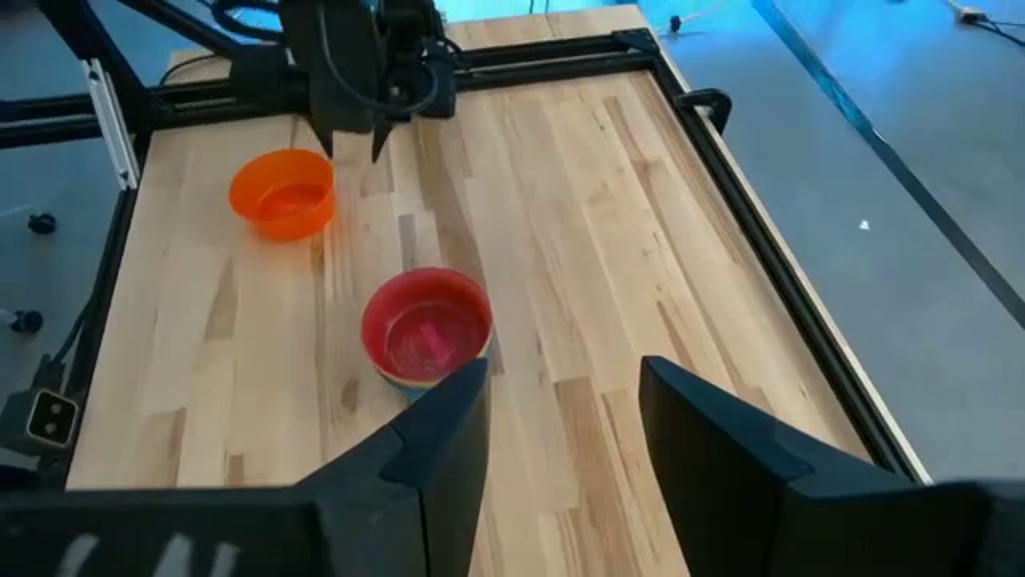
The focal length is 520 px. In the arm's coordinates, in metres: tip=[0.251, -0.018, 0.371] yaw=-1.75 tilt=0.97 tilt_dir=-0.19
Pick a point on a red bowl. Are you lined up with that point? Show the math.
Red bowl: at (428, 321)
Going straight down, the gripper lands: below the picture
Offset right in the picture ≈ -0.101 m
Offset up in the picture ≈ 0.223 m
Picture right, in the arm's axes = (cos(yaw), sin(yaw)) = (cos(-1.75), sin(-1.75)) = (-0.178, -0.984)
Picture up, in the arm's axes = (-sin(yaw), cos(yaw)) = (0.984, -0.178)
Move = offset right × picture right + offset up × picture up = -0.101 × (-0.178, -0.984) + 0.223 × (0.984, -0.178) = (0.237, 0.060) m
New position = tip + move = (0.251, -0.018) + (0.237, 0.060) = (0.488, 0.042) m
Distance to move = √(0.237² + 0.060²) = 0.244 m
Lined up (within 0.02 m)? 0.244 ≥ 0.02, so no
